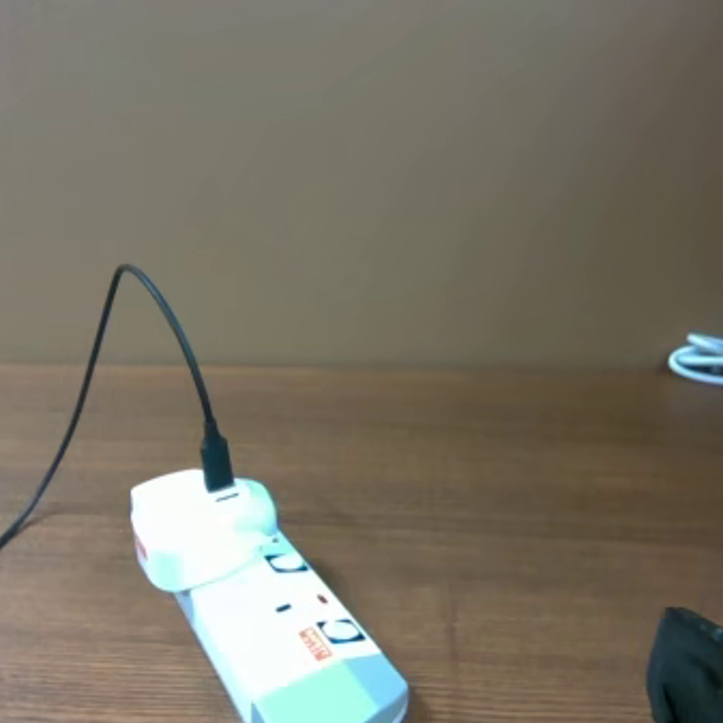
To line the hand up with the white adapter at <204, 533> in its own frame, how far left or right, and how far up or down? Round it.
left: 0.05 m and down: 0.13 m
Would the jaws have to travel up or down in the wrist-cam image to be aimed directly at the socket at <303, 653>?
down
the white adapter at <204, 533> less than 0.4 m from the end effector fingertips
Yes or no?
yes
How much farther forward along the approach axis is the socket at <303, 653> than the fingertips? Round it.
0.15 m
